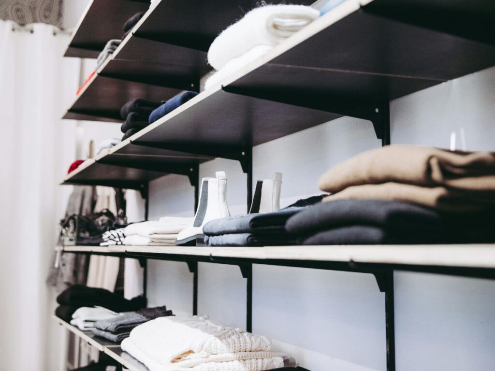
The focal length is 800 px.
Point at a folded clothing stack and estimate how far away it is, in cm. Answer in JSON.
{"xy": [255, 227], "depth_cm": 177.2}
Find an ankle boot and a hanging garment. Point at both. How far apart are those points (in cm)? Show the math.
Ankle boot: at (207, 208), depth ≈ 224.8 cm
Hanging garment: at (101, 263), depth ≈ 455.8 cm
Offset in the image plane ≈ 81.0 cm
Depth offset = 455.8 - 224.8 = 231.0 cm
Distance = √(offset in the image plane² + depth offset²) = √(81.0² + 231.0²) = 244.8 cm
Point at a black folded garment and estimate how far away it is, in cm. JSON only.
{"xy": [364, 216], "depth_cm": 141.8}
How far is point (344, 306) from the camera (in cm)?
213.4
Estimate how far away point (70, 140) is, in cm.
475.9
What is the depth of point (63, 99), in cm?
475.7
